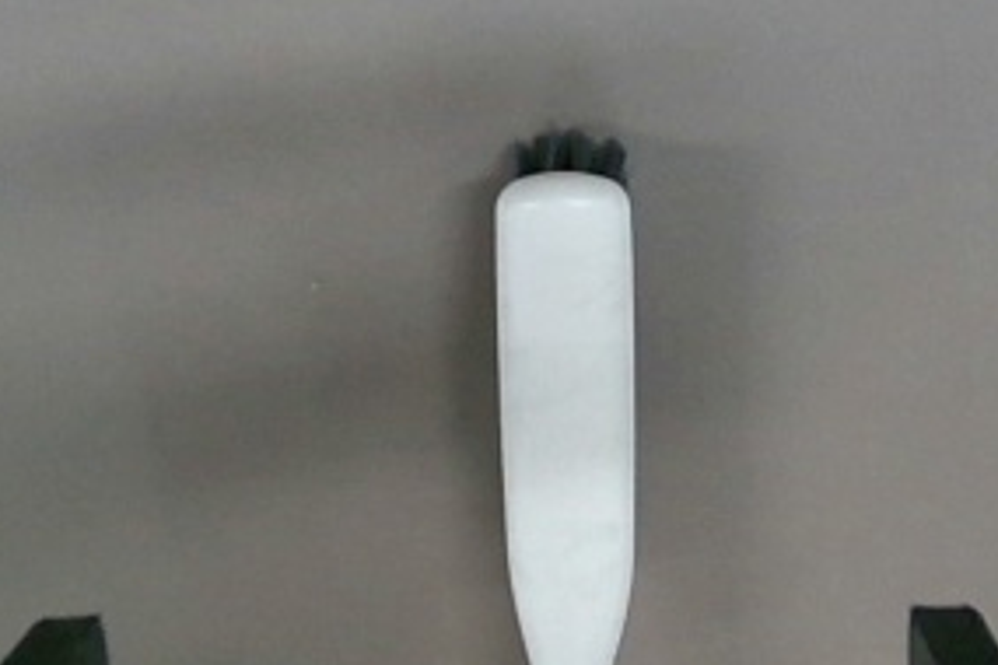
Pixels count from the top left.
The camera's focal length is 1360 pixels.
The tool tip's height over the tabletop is 10.5 inches.
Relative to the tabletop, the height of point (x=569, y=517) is 2.1 inches.
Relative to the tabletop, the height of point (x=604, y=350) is 2.1 inches.
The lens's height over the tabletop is 16.4 inches.
